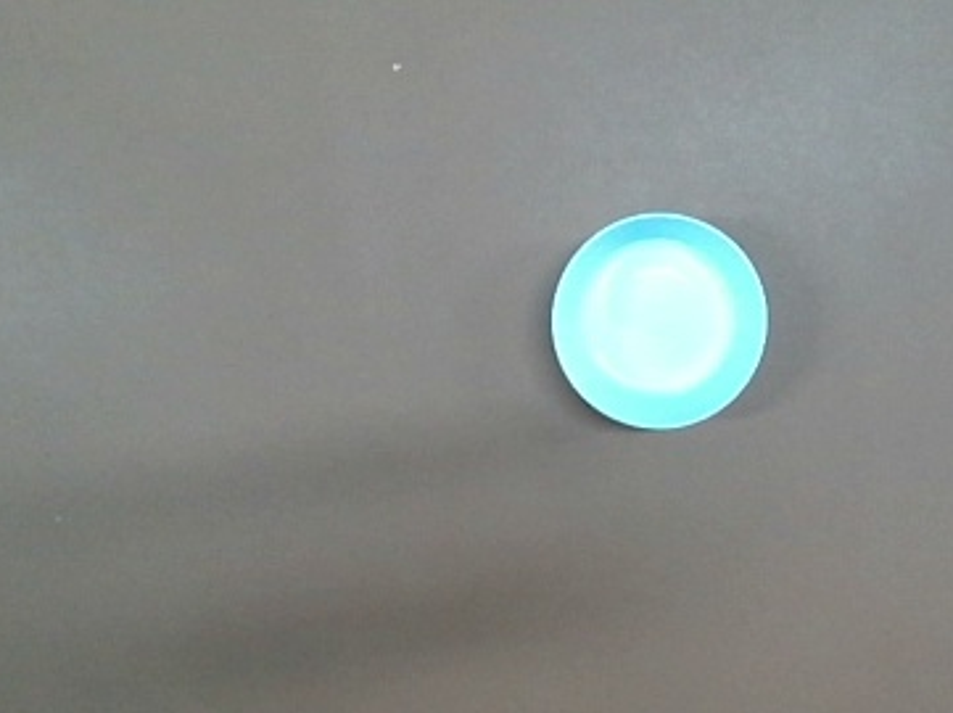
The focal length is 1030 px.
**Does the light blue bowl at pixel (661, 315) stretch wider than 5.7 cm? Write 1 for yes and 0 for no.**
1

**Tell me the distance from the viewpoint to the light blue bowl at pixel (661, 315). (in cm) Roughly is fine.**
Close to 61 cm.

